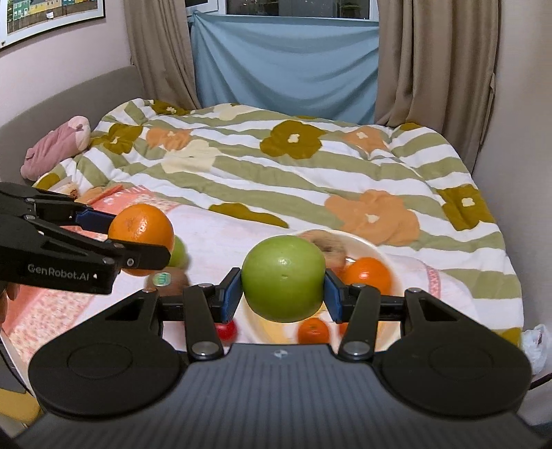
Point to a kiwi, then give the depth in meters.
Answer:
(167, 282), 0.283 meters

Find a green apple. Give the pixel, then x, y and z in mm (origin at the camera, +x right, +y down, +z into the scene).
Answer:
(283, 278), at (2, 30, 119)

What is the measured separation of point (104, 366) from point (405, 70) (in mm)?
1233

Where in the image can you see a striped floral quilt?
(293, 165)

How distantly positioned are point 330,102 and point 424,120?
56.3 centimetres

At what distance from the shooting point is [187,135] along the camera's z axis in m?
1.063

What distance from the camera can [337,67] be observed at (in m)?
1.232

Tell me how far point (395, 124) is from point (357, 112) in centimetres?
31.2

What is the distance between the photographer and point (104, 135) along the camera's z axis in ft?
3.387

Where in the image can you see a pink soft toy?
(55, 146)

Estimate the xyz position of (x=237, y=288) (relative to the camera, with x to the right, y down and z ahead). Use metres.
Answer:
(-0.021, 0.036, 0.123)

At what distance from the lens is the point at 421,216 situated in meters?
0.655

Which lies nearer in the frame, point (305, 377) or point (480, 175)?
point (305, 377)

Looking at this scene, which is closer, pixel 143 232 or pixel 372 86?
pixel 143 232

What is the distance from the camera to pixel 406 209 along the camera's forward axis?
0.679 metres

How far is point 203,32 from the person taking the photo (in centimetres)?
126.4

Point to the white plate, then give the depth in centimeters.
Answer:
[362, 242], 33.1 centimeters

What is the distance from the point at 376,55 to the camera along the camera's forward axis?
1113 mm

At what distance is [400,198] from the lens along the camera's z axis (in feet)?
2.355

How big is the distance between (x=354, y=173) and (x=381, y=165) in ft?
0.368

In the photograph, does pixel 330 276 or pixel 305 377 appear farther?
pixel 330 276

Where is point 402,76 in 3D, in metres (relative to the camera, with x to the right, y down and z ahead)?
(0.540, -0.609, 0.916)
